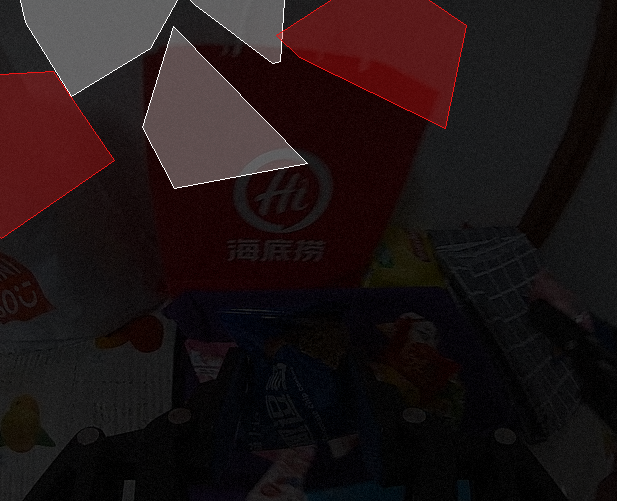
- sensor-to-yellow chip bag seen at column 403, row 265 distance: 41 centimetres
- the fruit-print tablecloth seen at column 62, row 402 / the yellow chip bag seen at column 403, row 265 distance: 44 centimetres
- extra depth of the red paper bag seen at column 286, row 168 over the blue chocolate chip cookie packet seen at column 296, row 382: 15 centimetres
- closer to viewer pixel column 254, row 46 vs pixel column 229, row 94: Pixel column 229, row 94
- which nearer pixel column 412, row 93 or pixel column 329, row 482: Pixel column 329, row 482
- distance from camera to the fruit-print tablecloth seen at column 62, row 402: 21 centimetres
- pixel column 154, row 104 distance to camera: 18 centimetres
